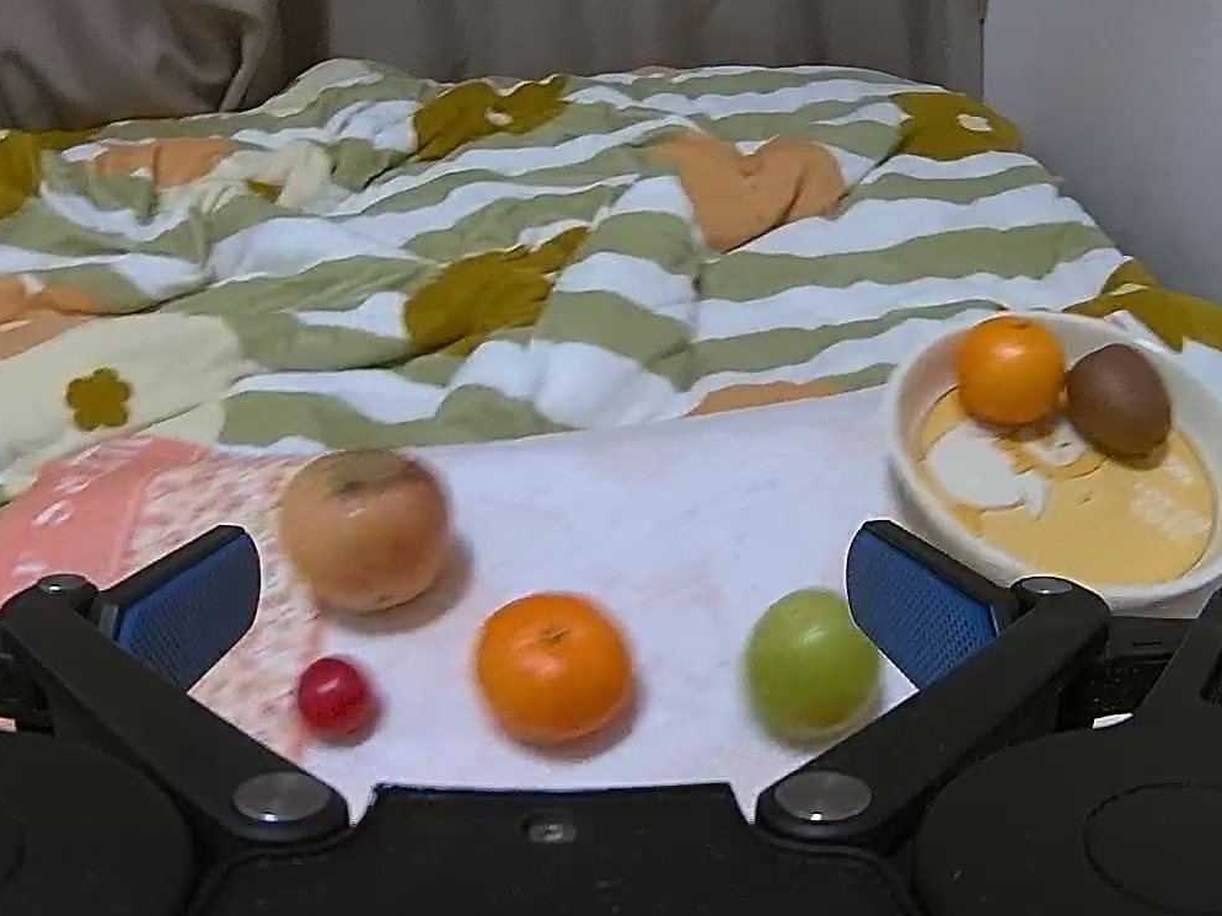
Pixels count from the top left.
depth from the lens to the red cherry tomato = 31.5 cm
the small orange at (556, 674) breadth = 5.3 cm
